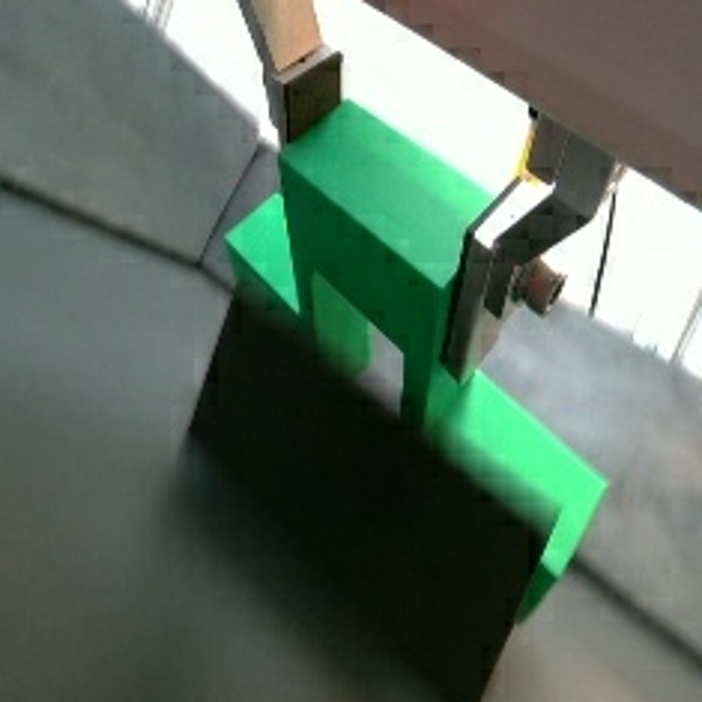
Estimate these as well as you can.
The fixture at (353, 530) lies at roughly 13.9 cm from the camera.
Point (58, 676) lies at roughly 7.6 cm from the camera.
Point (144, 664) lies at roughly 8.6 cm from the camera.
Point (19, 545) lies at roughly 9.4 cm from the camera.
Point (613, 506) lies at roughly 33.3 cm from the camera.
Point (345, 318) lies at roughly 25.2 cm from the camera.
